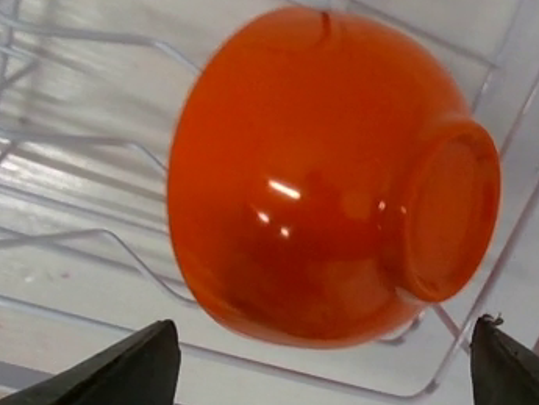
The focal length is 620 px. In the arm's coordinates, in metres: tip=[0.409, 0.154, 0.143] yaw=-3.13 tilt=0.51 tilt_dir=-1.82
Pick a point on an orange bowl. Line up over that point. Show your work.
Orange bowl: pixel (336, 171)
Spot straight below the gripper: (314, 298)
Offset right in the image: about 0.006 m
Offset up in the image: about 0.035 m
Image right, in the arm's axes = (cos(yaw), sin(yaw)) = (cos(-3.13), sin(-3.13)) = (-1.000, -0.012)
Image up, in the arm's axes = (-sin(yaw), cos(yaw)) = (0.012, -1.000)
Move = offset right * image right + offset up * image up = 0.006 * (-1.000, -0.012) + 0.035 * (0.012, -1.000) = (-0.006, -0.035) m
Target = tip + move = (0.409, 0.154) + (-0.006, -0.035) = (0.403, 0.119) m
Distance to move = sqrt((-0.006)^2 + (-0.035)^2) = 0.036 m
Lined up already (within 0.02 m)? 0.036 >= 0.02, so no
